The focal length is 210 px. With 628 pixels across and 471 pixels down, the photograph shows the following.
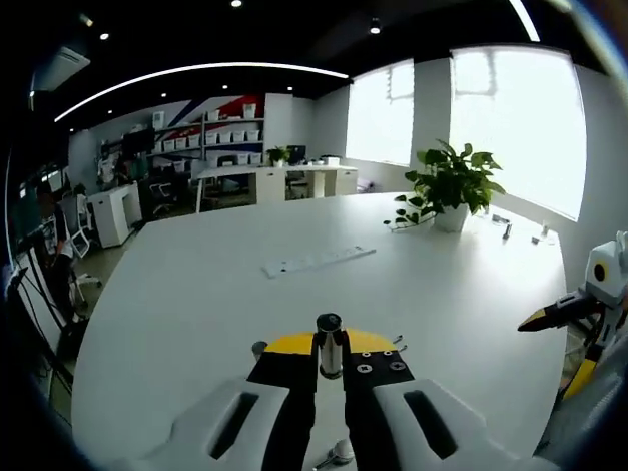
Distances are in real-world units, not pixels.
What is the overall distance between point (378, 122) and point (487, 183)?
125.93 inches

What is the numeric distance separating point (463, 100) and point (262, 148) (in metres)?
4.235

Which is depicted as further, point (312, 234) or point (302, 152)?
point (302, 152)

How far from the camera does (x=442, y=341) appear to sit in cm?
25.9

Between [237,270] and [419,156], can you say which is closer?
[237,270]

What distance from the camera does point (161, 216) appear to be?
329.0 centimetres

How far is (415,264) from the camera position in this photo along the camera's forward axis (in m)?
0.489

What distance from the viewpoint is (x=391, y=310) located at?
33.9cm

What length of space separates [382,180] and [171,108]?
512.3cm

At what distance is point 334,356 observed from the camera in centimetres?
11.7

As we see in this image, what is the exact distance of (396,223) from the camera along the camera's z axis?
75.7 cm

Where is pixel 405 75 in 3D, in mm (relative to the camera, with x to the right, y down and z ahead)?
(1373, -2519, 2391)

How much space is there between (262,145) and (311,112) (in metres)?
1.652

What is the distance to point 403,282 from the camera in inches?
16.51

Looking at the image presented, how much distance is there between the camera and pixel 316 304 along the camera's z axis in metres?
0.360

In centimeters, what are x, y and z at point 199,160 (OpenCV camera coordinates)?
(-258.5, -167.2, 407.0)

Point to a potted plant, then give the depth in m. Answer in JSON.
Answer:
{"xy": [447, 183], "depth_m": 0.641}

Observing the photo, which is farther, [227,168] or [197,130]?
[197,130]
